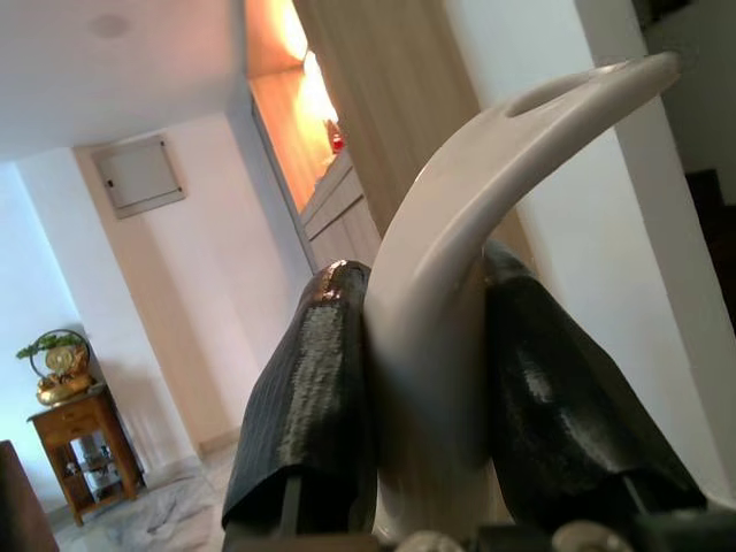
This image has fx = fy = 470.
Input: Does pixel (x=498, y=342) lie beyond 4 centimetres of the camera? Answer yes or no.
Output: Yes
Input: Does pixel (x=657, y=292) lie beyond 200 centimetres of the camera? Answer yes or no.
Output: No
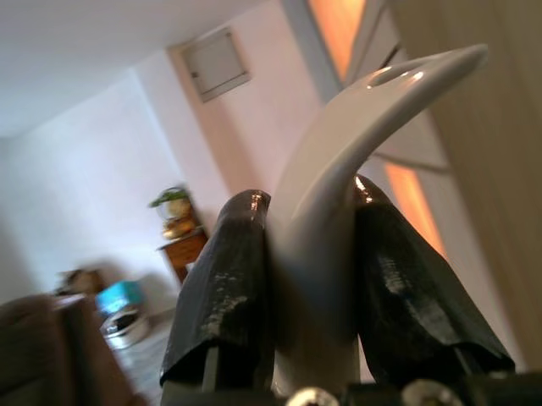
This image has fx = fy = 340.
Input: Does pixel (x=29, y=392) lie beyond 40 centimetres of the camera? Answer yes or no.
Output: Yes
Input: Does pixel (x=289, y=222) lie beyond 3.7 centimetres of the camera? Answer yes or no.
Output: Yes
